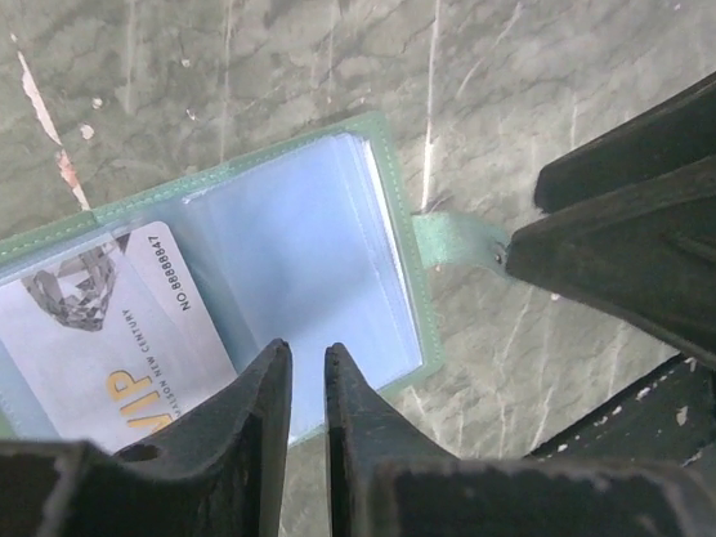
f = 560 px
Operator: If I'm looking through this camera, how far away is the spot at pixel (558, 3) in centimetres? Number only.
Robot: 23.2
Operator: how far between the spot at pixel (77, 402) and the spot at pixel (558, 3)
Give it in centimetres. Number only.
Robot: 23.2
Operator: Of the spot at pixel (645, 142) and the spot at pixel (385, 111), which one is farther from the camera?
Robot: spot at pixel (385, 111)
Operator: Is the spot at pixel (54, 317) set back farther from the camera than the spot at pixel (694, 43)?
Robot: No.
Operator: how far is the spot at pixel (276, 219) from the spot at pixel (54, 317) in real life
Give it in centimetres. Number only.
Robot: 7.1
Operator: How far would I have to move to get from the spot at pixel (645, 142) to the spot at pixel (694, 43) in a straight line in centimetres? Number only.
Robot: 17.7
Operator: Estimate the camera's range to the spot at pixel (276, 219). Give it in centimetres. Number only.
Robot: 17.8
